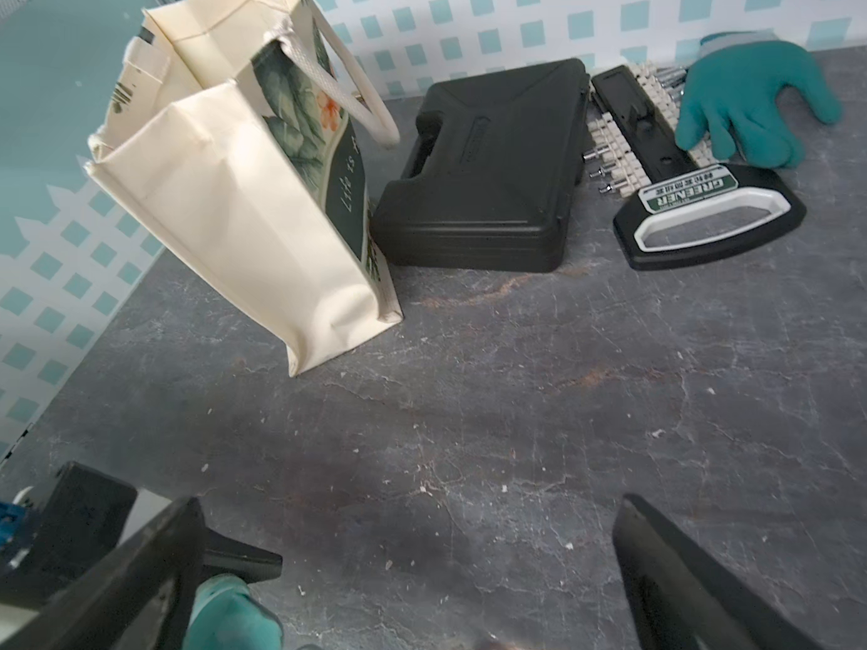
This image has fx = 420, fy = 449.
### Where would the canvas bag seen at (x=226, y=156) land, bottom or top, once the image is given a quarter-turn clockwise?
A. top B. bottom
A

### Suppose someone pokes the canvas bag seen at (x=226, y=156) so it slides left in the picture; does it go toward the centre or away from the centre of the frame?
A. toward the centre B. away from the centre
B

